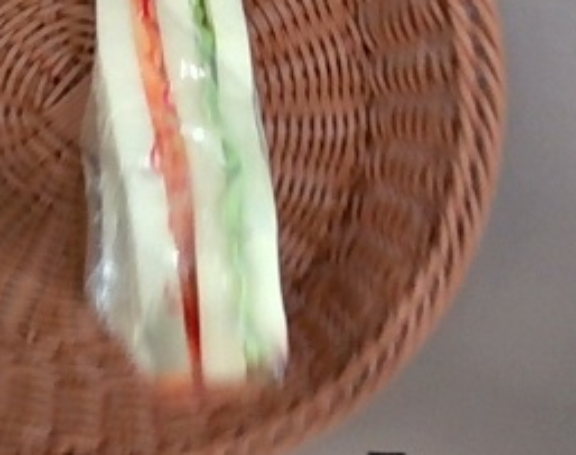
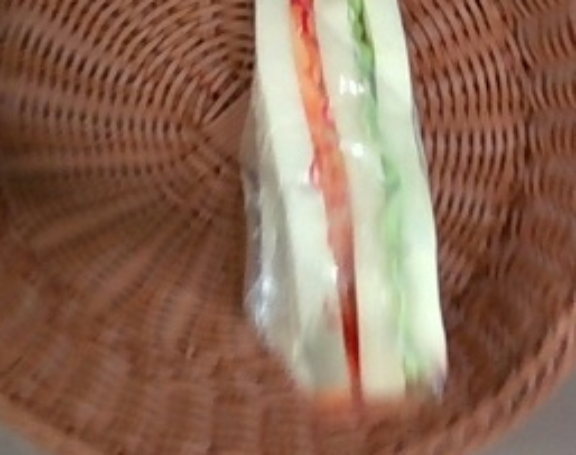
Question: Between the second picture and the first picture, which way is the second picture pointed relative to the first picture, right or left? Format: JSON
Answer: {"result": "left"}

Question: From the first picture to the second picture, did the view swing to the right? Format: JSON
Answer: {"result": "no"}

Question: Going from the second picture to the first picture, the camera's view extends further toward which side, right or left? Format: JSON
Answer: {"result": "right"}

